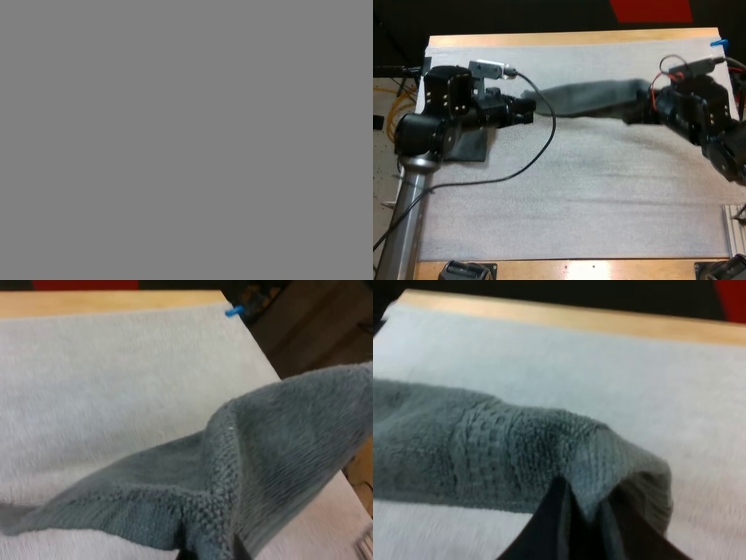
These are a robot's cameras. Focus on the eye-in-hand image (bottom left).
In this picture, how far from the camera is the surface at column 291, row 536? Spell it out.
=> nineteen inches
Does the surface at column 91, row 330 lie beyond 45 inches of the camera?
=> nope
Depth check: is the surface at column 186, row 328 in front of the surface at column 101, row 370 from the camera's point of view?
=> nope
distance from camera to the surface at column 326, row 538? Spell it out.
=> twenty inches
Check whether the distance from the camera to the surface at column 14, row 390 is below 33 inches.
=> yep
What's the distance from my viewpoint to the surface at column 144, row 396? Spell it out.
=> nineteen inches
